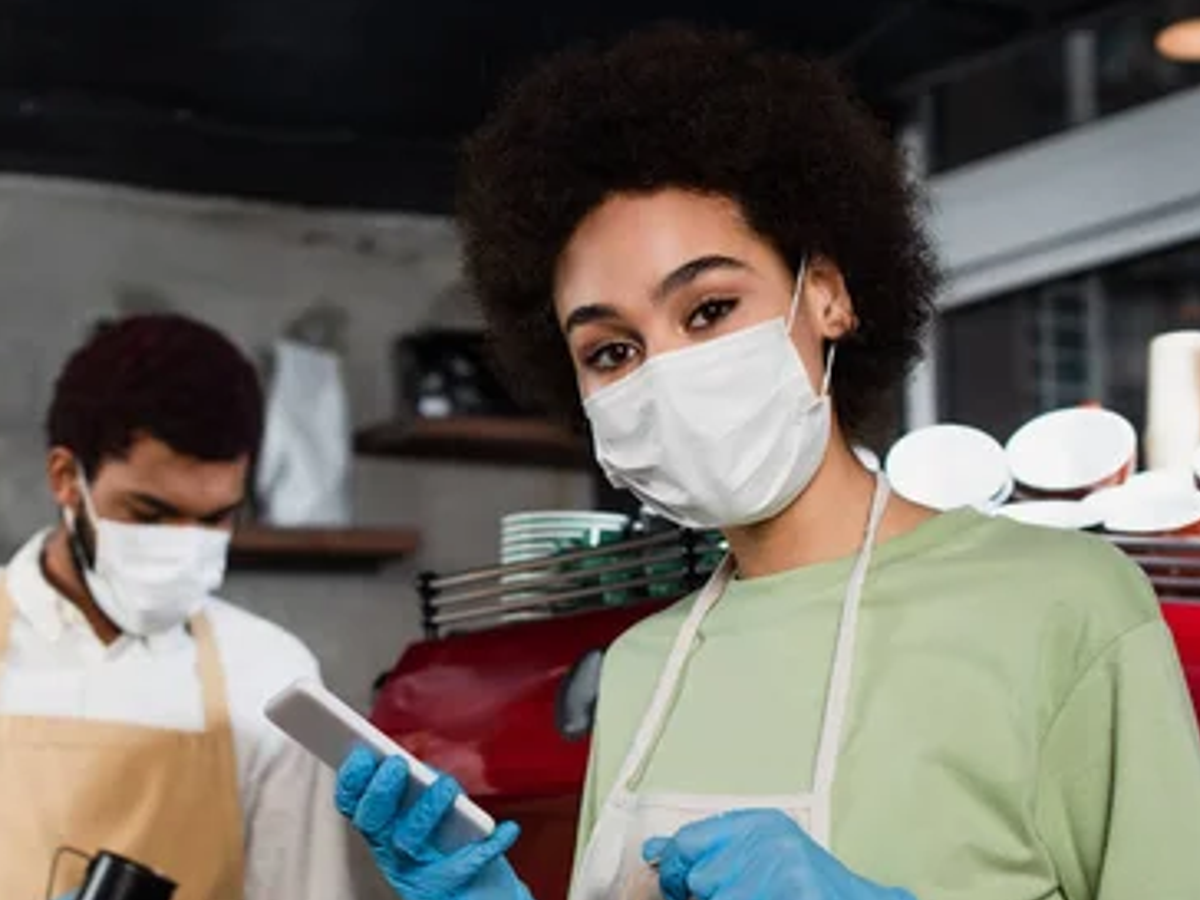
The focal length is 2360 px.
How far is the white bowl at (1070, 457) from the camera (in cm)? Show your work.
Edge pixels: (1004, 451), (1138, 451)
True span ≈ 11.6 cm
Span in the image = 1138 − 1004 = 134 px
Distance from the camera = focal length × true span / span in the image = 2360 × 11.6 / 134 = 204.3 cm
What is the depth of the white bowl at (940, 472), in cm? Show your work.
Edge pixels: (884, 469), (1010, 470)
True span ≈ 10.7 cm
Span in the image = √((1010 − 884)² + (470 − 469)²) = 126 px
Distance from the camera = focal length × true span / span in the image = 2360 × 10.7 / 126 = 200.4 cm
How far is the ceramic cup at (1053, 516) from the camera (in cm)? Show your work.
Edge pixels: (994, 511), (1100, 515)
True span ≈ 8.8 cm
Span in the image = √((1100 − 994)² + (515 − 511)²) = 106 px
Distance from the camera = focal length × true span / span in the image = 2360 × 8.8 / 106 = 195.9 cm
